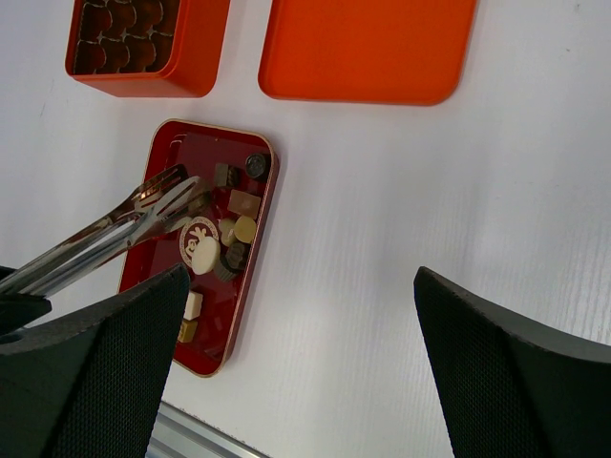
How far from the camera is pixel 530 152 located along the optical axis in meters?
0.256

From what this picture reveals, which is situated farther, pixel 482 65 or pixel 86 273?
pixel 86 273

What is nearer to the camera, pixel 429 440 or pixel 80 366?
pixel 80 366

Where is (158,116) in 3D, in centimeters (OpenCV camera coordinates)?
(-17.5, -13.1, 43.6)

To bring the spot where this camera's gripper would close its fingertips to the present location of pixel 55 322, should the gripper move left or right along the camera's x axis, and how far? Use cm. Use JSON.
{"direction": "left", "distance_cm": 5.7}

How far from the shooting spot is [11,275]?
28.4 centimetres

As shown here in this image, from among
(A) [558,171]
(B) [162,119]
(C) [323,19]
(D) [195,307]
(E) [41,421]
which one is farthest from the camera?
(B) [162,119]

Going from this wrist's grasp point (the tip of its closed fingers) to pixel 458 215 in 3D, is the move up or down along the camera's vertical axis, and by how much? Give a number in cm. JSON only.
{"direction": "up", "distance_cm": 2.8}

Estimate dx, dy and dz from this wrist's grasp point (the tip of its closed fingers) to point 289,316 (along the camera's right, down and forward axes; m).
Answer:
(-0.013, 0.061, 0.188)

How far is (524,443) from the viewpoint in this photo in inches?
3.02

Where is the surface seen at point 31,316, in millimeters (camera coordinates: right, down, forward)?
(-210, 67, 281)

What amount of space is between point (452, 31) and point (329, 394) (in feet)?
1.007

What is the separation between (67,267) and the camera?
285 mm

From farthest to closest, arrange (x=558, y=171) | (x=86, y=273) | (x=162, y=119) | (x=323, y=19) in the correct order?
(x=162, y=119) → (x=323, y=19) → (x=86, y=273) → (x=558, y=171)

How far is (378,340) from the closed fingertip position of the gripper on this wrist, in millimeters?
175

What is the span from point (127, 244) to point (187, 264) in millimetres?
102

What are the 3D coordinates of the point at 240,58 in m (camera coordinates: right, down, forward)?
(-0.069, -0.175, 0.382)

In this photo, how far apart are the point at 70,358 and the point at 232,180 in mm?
293

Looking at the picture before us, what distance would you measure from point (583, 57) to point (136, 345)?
30.7cm

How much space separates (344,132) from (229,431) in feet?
0.997

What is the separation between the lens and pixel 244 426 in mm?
354

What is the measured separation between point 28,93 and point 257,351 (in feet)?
1.837

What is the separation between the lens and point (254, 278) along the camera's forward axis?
357mm

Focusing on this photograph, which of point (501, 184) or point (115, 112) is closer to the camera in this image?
point (501, 184)

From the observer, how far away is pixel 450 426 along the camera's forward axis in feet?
0.371

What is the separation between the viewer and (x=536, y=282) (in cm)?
25.0

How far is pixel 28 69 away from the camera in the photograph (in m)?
0.586
